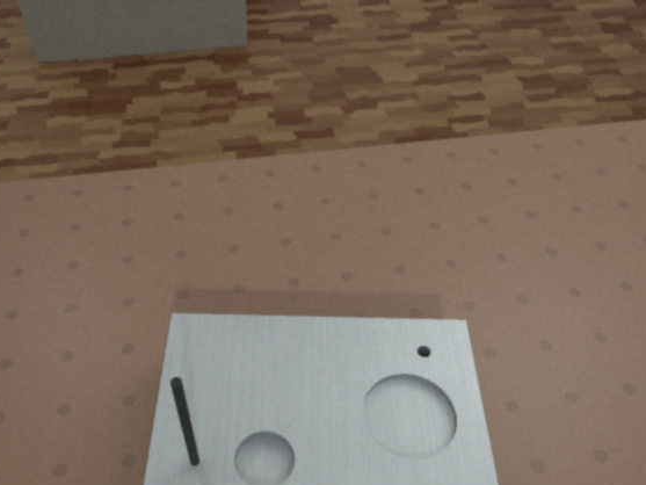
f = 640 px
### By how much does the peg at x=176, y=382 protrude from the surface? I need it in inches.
2.7 inches

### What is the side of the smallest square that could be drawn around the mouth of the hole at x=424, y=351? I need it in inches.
0.3 inches

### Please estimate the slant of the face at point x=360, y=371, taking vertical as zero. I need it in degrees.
90°

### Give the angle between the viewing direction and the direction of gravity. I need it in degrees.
43°

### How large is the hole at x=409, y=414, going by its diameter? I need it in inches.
1.7 inches

